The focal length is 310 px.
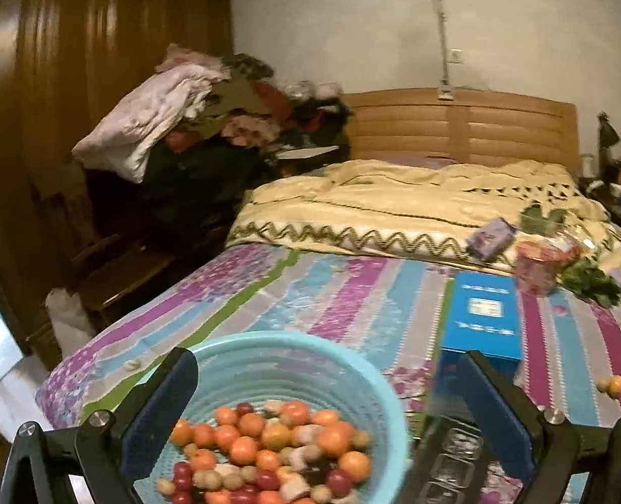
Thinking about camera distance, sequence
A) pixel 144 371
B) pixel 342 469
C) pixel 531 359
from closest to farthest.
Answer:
1. pixel 342 469
2. pixel 531 359
3. pixel 144 371

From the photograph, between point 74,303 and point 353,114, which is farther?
point 353,114

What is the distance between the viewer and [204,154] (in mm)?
1285

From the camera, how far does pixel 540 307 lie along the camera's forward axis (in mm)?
549

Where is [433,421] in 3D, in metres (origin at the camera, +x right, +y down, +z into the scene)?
(0.133, 0.187, 0.286)

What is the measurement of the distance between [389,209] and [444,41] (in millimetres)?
1249

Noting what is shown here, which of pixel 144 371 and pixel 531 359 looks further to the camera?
pixel 144 371

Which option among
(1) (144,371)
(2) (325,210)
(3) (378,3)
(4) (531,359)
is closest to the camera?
(4) (531,359)

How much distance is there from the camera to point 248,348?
439 mm

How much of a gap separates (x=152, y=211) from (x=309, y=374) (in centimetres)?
104.6

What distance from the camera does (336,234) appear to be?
932 millimetres

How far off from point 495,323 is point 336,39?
6.644ft

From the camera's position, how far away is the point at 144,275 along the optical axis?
1.111 metres

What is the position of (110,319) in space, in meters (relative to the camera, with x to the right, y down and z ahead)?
(-0.761, 0.244, 0.977)

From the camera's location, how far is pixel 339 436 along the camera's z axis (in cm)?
30.8

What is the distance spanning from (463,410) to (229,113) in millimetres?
1474

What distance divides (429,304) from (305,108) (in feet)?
4.751

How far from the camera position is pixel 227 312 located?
683mm

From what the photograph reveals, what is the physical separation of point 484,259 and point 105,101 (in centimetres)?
178.9

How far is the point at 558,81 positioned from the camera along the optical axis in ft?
3.711

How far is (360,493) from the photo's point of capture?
10.29 inches

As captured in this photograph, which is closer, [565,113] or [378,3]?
[565,113]

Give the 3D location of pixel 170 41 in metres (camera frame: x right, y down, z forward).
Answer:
(-0.902, -1.328, 1.474)
